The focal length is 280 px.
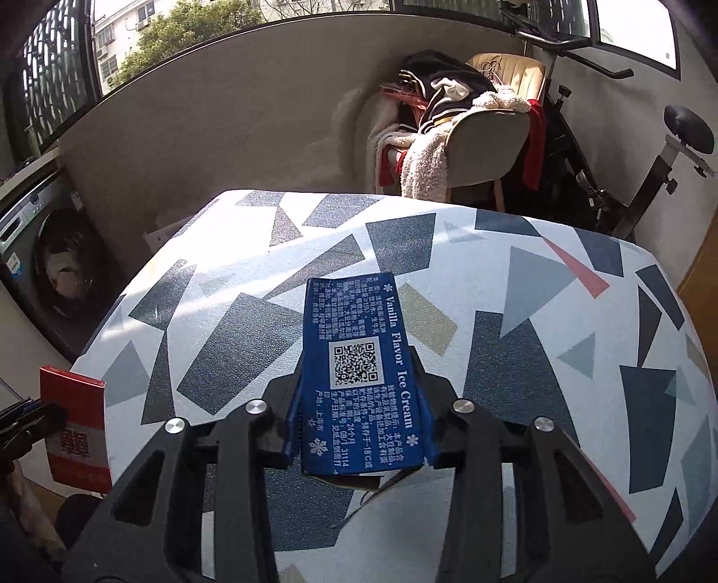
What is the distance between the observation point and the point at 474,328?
25.3 cm

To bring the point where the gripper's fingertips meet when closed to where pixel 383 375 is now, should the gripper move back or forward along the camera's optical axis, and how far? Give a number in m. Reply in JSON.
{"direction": "back", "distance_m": 0.036}

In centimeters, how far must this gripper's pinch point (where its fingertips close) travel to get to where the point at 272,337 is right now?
17.2

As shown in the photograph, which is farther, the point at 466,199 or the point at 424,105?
the point at 466,199

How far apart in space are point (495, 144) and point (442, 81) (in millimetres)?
265

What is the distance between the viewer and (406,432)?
0.262 feet

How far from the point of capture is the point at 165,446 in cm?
5.2

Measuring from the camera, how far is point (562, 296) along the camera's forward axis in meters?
0.262

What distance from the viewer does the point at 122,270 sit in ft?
3.357

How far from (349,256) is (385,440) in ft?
0.950

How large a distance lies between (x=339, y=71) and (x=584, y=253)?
104.3cm

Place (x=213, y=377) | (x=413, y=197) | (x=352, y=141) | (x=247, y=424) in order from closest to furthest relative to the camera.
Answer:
(x=247, y=424) → (x=213, y=377) → (x=413, y=197) → (x=352, y=141)

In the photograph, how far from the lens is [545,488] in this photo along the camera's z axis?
41 mm

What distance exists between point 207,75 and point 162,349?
102.3 cm

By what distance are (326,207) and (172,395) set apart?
1.209 feet

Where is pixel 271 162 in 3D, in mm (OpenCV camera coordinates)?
(-366, -522, 1028)

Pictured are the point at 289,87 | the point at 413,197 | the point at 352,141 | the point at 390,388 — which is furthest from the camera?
the point at 352,141

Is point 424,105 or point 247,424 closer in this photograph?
point 247,424

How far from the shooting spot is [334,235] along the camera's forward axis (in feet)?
1.282

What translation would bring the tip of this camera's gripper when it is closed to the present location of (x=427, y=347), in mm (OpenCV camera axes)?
(62, 19, 117)

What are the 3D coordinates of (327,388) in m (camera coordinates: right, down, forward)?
(-0.011, 0.035, 0.091)

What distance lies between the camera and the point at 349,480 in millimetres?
81

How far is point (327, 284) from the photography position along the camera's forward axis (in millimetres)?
118

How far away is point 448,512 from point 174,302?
39.8 centimetres

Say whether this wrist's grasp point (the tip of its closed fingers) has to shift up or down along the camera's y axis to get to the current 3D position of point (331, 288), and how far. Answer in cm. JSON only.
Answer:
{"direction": "up", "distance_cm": 3.6}

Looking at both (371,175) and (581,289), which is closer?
(581,289)

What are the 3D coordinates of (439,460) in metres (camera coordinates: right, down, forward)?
(0.022, 0.047, 0.062)
